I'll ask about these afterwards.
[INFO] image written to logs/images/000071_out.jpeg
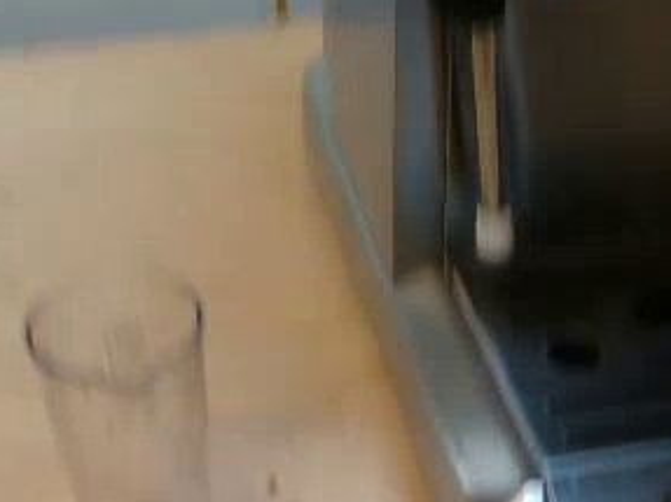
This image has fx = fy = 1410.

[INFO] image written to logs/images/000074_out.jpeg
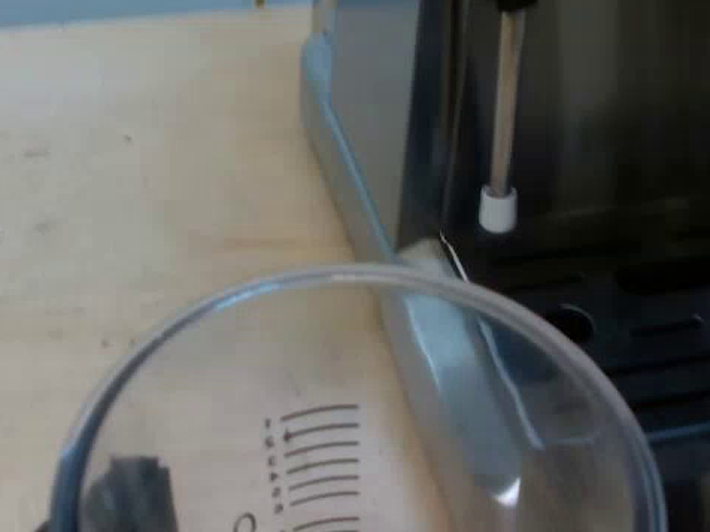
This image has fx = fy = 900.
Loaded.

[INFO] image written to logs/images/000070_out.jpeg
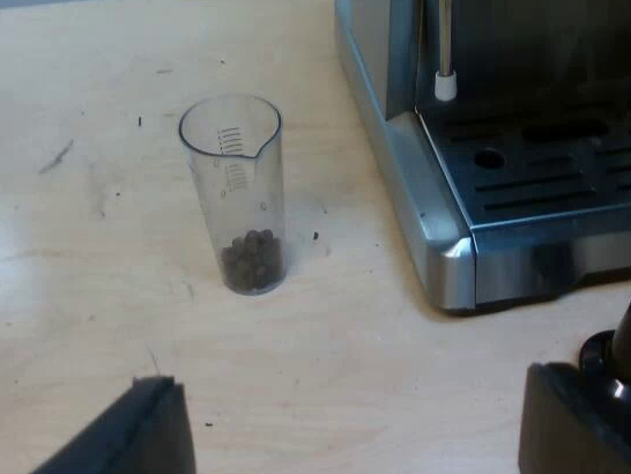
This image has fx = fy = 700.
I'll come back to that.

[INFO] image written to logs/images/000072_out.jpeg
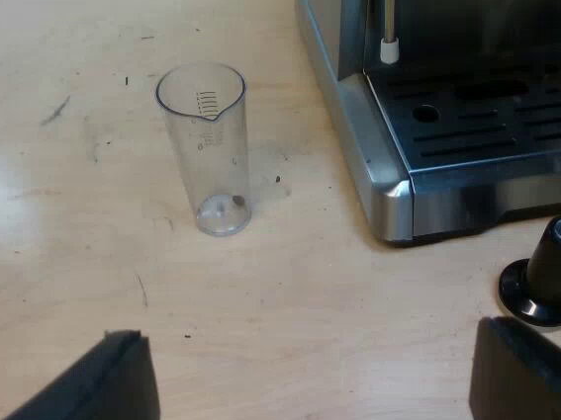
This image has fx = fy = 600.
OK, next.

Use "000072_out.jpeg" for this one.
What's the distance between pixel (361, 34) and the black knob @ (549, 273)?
around 20.9 centimetres
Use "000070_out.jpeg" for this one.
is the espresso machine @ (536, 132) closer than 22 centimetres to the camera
no
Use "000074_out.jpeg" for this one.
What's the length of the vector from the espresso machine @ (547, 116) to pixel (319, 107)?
around 14.5 centimetres
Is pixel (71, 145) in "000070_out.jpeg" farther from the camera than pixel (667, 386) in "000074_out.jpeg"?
yes
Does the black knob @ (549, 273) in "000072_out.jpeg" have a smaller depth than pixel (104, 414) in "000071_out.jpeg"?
yes
